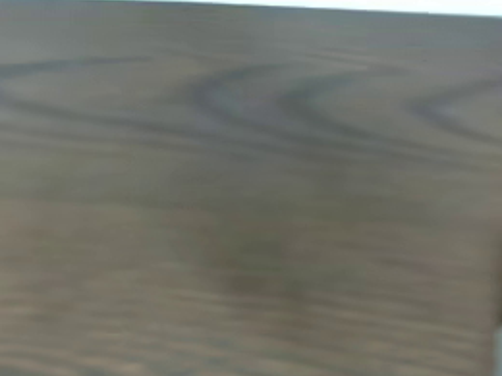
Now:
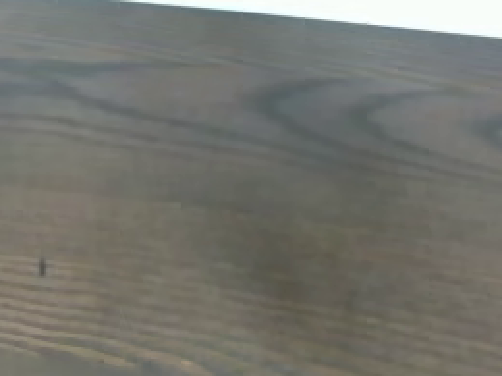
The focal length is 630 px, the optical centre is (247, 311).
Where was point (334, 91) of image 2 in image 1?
[269, 78]
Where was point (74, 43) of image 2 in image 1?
out of view
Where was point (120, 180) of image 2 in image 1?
[54, 183]
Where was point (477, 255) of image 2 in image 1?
[422, 236]
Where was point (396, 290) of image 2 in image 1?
[342, 277]
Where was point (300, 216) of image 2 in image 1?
[241, 209]
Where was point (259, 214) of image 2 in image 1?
[199, 209]
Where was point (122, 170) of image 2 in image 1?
[55, 173]
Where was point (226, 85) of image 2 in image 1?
[158, 79]
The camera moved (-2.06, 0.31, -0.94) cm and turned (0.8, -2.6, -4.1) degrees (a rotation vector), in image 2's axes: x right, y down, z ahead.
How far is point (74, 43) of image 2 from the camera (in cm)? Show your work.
In image 1: out of view, so can't triangulate
Estimated depth ≈ 58.2 cm
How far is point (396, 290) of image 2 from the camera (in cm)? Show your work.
In image 1: (342, 277)
Lens distortion: small
Corrected for the turn = (342, 277) rotated by (-0.8, 2.6, 4.1) degrees = (373, 294)
Shift in x = 373 - 396 = -23 px
Pixels from centre = 373 - 247 = 126 px
Depth = (focal length · move right - pixels from centre · move ahead) / shift = (630 · (-2.06) - 126 · (-0.94)) / (-23) = (-1297.8 - (-118.44)) / (-23) = -1179.36 / (-23) = 51.3 cm
